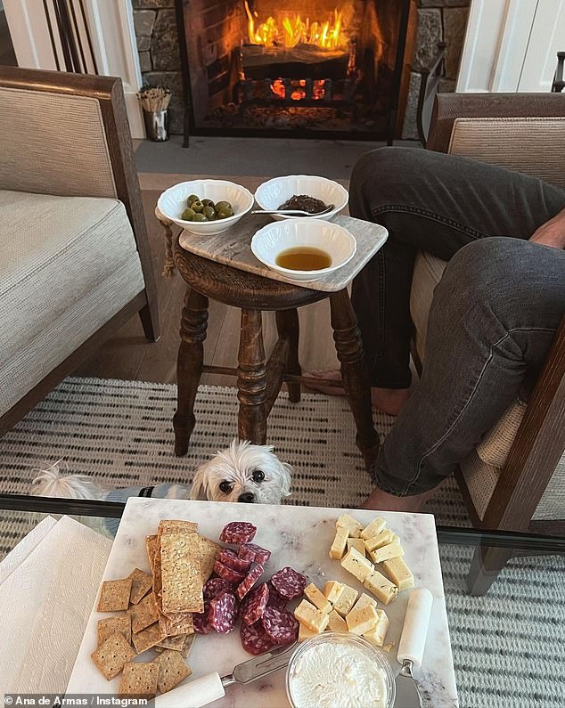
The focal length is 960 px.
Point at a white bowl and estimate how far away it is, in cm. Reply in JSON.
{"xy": [303, 238], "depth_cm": 130.7}
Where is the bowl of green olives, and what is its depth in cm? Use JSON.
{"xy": [205, 205], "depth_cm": 133.4}
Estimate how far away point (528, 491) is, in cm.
121.9
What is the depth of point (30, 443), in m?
1.604
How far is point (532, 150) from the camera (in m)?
1.484
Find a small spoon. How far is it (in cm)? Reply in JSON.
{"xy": [294, 212], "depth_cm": 133.4}
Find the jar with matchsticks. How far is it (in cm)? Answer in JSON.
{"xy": [155, 111], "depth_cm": 263.3}
